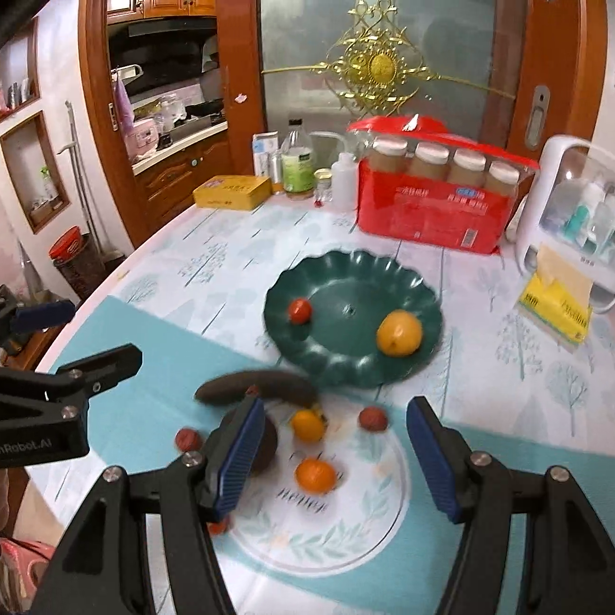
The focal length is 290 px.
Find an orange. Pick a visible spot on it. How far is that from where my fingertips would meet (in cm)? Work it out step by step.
Where the fingertips would meet: pixel (337, 404), depth ≈ 12.9 cm
Orange: pixel (399, 331), depth ≈ 32.8 cm
Forward = object depth - fingertip depth = 32.8 - 12.9 = 19.9 cm
Right of the fingertips ≈ 7.3 cm
Down from the fingertips ≈ -2.9 cm
Straight-line distance = sqrt(forward^2 + right^2 + down^2) = sqrt(19.9^2 + 7.3^2 + (-2.9)^2) = 21.4 cm
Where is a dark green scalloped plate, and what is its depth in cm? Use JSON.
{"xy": [334, 265], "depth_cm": 45.6}
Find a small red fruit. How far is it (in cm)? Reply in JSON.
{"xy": [299, 311], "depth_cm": 37.4}
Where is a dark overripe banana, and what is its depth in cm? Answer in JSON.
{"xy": [258, 384], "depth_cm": 30.5}
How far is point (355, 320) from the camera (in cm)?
39.5
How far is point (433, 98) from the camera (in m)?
0.462
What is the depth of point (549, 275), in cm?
36.8
